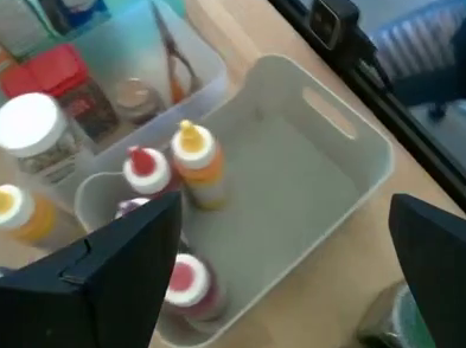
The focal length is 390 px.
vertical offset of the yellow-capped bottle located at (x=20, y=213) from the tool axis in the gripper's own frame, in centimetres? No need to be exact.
down by 7 centimetres
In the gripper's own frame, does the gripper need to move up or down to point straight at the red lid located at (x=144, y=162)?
down
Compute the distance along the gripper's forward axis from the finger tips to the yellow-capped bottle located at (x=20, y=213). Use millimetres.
around 119 millimetres
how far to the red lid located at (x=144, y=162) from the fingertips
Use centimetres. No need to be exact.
around 15 centimetres
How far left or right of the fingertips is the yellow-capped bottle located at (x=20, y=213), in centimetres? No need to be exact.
left by 16 centimetres
